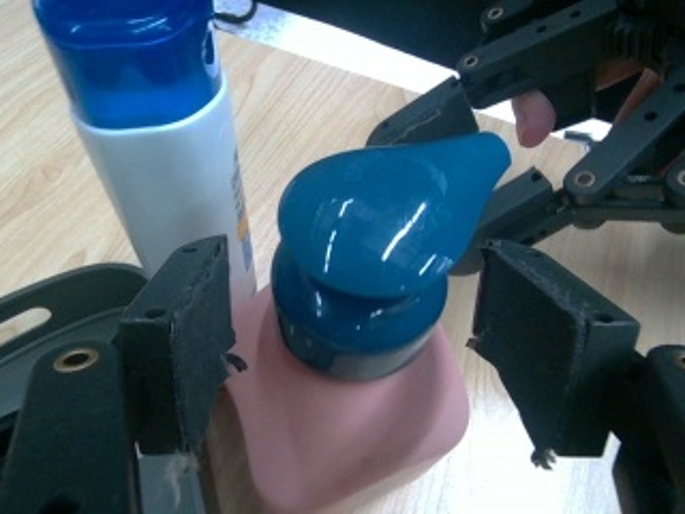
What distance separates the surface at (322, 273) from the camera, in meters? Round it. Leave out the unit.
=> 0.08
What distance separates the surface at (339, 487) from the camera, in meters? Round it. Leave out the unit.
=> 0.12
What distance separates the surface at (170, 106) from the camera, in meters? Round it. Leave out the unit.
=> 0.09
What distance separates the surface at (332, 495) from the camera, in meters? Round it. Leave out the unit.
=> 0.12
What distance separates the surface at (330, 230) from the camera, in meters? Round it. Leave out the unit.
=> 0.08
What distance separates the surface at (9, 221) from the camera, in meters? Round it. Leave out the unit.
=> 0.25
